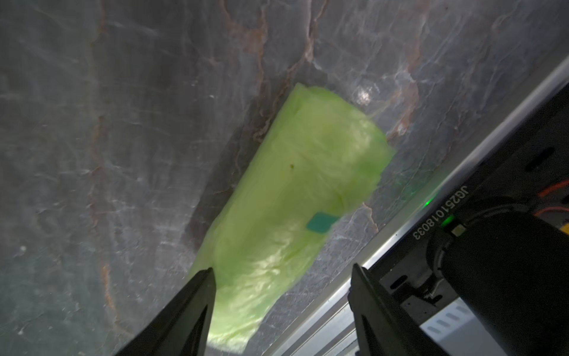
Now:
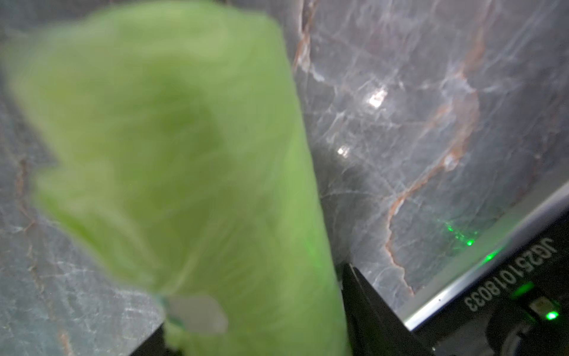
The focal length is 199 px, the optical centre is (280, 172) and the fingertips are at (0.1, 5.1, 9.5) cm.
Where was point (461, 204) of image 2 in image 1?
[409, 160]
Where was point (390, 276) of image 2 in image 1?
[362, 215]
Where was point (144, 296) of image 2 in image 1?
[177, 231]
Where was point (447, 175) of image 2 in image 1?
[400, 138]
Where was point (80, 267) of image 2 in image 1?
[129, 205]
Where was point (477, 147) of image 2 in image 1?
[418, 119]
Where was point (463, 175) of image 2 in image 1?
[409, 139]
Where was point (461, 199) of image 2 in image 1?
[408, 156]
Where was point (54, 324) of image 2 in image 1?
[99, 256]
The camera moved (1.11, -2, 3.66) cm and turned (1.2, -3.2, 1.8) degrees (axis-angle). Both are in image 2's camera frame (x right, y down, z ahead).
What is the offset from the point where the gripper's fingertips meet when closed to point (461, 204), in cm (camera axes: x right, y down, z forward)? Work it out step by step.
In image 1: (409, 160)
Lens distortion: small, but non-square pixels can throw off triangulation
Depth ≈ 8.5 cm
Right of the camera = (x − centre x) × depth / focal length = (461 − 280) × 8.5 / 199 = 7.7 cm
Down from the camera = (y − centre y) × depth / focal length = (204 − 172) × 8.5 / 199 = 1.4 cm
Offset = (right, down, depth) − fingertips = (7.7, 1.4, 8.5) − (0.1, 5.1, 9.5) = (7.6, -3.7, -1.0) cm
If I closed now, would that point be between the fingertips? no
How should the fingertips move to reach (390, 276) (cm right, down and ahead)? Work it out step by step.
In image 1: (362, 215)
Lens distortion: small
Corrected for the turn = (362, 215) rotated by (-1.2, 3.2, -1.8) degrees = (377, 218)
Shift in y = 218 − 276 = -58 px
Pixels from centre = 218 − 172 = 46 px
Depth = (focal length × move down − pixels from centre × move ahead) / shift = (199 × (-2) − 46 × 3.66) / (-58) = (-398 − 168.36) / (-58) = -566.36 / (-58) = 9.8 cm
Right of the camera ≈ 5.4 cm
Down from the camera ≈ 4.8 cm
Offset = (right, down, depth) − fingertips = (5.4, 4.8, 9.8) − (0.1, 5.1, 9.5) = (5.3, -0.3, 0.3) cm
If I closed now, would that point be between the fingertips? no
